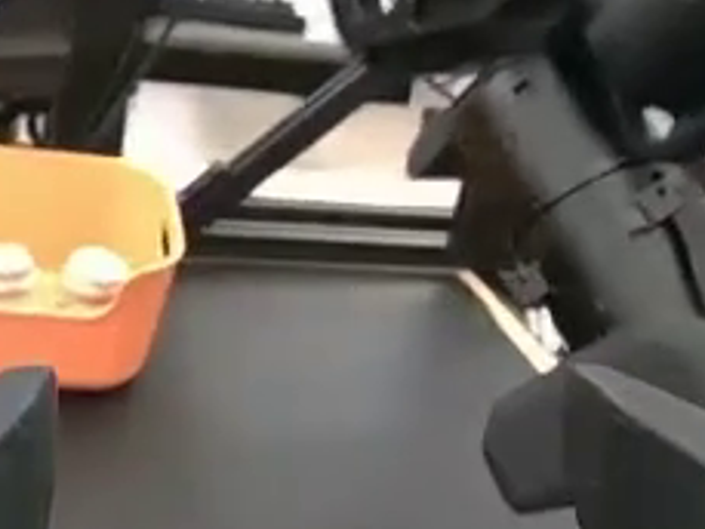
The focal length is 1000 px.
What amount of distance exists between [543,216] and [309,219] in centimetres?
42.4

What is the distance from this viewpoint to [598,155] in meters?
0.307

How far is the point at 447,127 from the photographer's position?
347mm

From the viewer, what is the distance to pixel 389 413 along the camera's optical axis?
1.791 ft

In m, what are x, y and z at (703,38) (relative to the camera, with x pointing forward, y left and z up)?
(0.285, -0.094, 0.061)

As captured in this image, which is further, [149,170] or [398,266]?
[398,266]

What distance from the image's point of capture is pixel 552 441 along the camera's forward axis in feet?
0.768

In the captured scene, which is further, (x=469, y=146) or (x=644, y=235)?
(x=469, y=146)

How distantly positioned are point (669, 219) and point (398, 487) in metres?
0.235

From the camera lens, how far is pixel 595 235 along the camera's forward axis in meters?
0.300

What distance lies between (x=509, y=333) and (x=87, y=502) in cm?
32.8

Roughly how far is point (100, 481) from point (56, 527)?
1.45 inches

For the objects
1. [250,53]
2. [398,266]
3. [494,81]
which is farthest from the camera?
[250,53]

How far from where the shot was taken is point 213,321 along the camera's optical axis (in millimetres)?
592

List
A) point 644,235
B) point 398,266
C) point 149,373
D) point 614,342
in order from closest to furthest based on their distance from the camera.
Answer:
point 614,342 → point 644,235 → point 149,373 → point 398,266

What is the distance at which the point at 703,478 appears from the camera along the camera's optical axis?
8.3 cm

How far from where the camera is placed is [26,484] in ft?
0.305

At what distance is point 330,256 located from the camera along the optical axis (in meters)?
0.706

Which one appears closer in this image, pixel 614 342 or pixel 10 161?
pixel 614 342

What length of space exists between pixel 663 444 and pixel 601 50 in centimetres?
22.9

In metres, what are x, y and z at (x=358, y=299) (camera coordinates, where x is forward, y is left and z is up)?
(0.660, -0.002, -0.023)

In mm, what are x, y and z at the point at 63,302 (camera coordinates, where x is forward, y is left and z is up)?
(493, 147, -20)

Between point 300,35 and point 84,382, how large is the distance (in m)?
0.618
